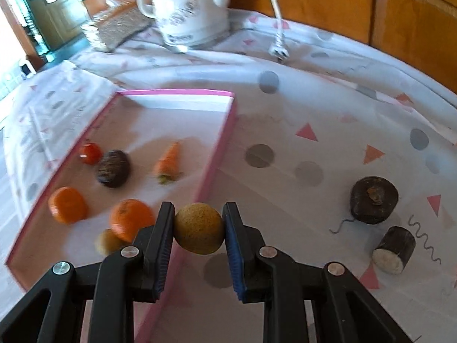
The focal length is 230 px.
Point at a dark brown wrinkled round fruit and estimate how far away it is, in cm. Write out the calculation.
Location: (113, 173)
Edges: (105, 186), (123, 151)
Size in the image = sqrt((123 - 105)**2 + (186 - 151)**2) = 39 px
Real size ~ 4.3 cm
Distance = focal length * real size / size in the image = 230 * 4.3 / 39 = 25.4 cm
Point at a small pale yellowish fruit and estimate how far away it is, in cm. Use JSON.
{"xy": [108, 241], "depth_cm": 18.0}
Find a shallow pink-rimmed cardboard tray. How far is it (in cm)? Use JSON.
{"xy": [220, 144], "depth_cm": 22.6}
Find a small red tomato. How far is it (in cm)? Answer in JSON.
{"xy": [90, 153], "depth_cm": 26.7}
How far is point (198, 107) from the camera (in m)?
0.295
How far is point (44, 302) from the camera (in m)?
0.047
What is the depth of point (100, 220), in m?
0.223
